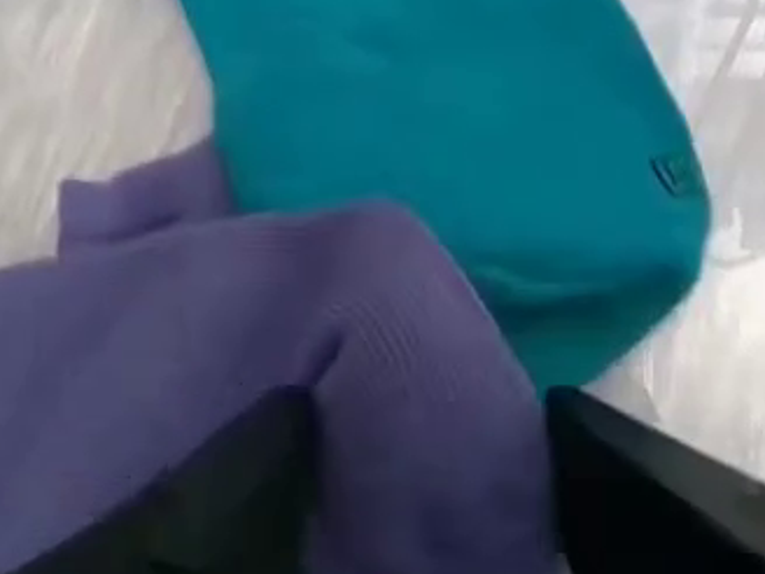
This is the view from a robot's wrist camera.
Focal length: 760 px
If the arm swaps the places of the purple sock seen at (124, 386) and the teal sock seen at (423, 92), which way does the teal sock seen at (423, 92) travel in the image, right or left? Answer: left
If the teal sock seen at (423, 92) started tipping sideways toward the purple sock seen at (124, 386), which side of the teal sock seen at (423, 92), left or right as the camera sees it, would need a brace? Answer: left
If the image were displayed upside down on a monitor, which of the teal sock seen at (423, 92) or the purple sock seen at (124, 386) would a viewer see further down the screen? Answer: the teal sock
